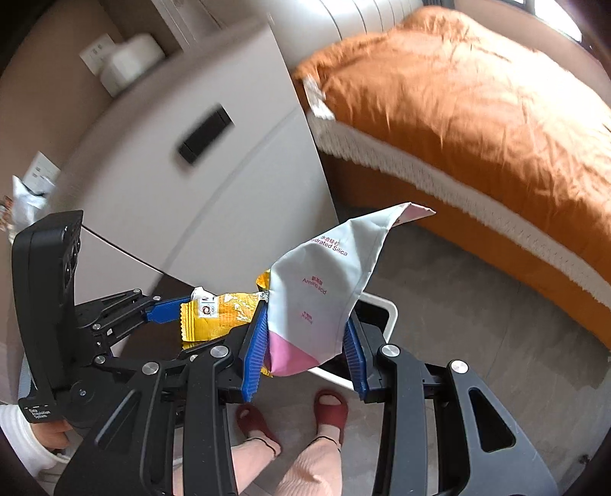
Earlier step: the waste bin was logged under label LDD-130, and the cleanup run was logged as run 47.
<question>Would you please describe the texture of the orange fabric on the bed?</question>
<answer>The orange fabric looks wrinkled and crumpled.</answer>
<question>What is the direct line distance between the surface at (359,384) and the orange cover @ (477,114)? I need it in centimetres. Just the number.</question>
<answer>58.7</answer>
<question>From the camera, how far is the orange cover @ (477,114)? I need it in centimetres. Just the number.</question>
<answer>35.3</answer>
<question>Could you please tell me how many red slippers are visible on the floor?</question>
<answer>There are two red slippers visible.</answer>
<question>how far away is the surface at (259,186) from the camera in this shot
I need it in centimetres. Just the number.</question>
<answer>34.5</answer>
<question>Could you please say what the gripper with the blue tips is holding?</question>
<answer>Crumpled, empty-looking wrappers</answer>
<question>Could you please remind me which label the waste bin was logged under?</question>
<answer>The waste bin was logged under label LDD-130.</answer>
